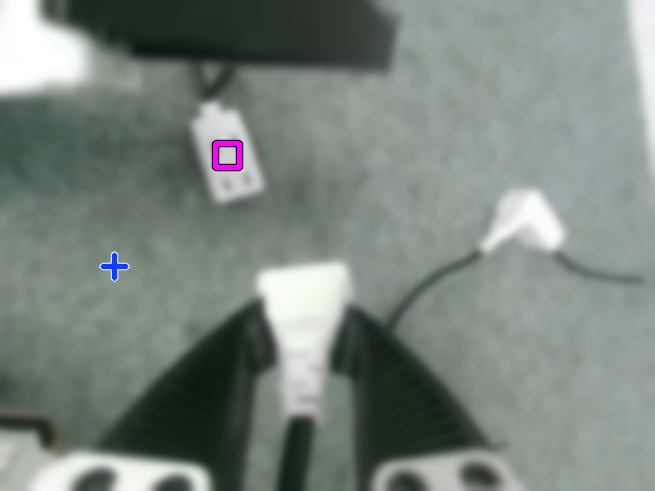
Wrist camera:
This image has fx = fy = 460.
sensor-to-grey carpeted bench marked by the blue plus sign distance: 26.4 centimeters.
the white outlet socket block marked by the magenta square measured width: 3.0 centimeters.
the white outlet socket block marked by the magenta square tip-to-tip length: 5.7 centimeters.
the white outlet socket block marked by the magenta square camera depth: 26.4 centimeters.
